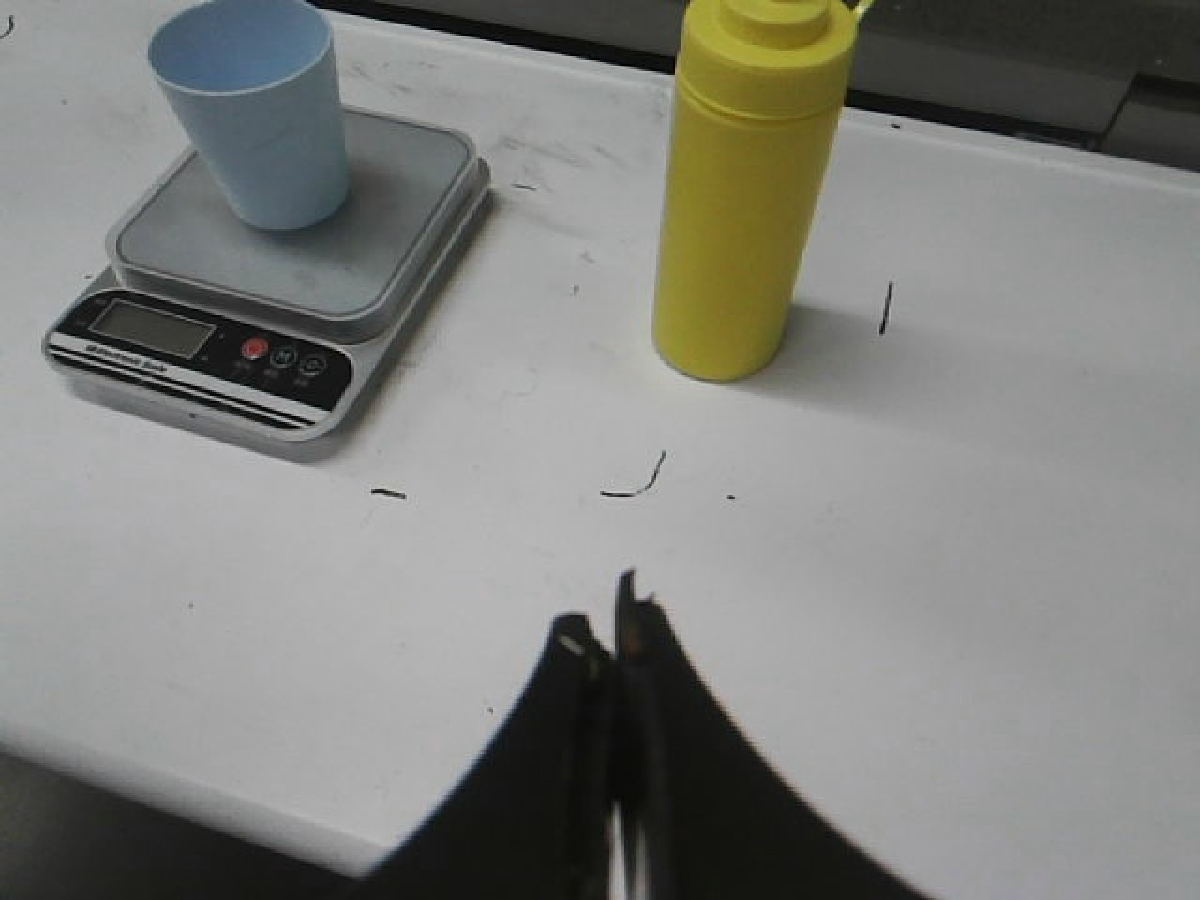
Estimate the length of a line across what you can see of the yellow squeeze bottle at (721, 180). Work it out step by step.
True span ≈ 5.8 cm
Edges: (667, 172), (815, 196)
Span in the image = √((815 − 667)² + (196 − 172)²) = 150 px
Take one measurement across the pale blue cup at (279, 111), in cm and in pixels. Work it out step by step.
True span ≈ 6.6 cm
Edges: (182, 124), (340, 103)
Span in the image = √((340 − 182)² + (124 − 103)²) = 159 px
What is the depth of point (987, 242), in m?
0.503
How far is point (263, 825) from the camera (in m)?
0.322
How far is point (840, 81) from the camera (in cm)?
32.6
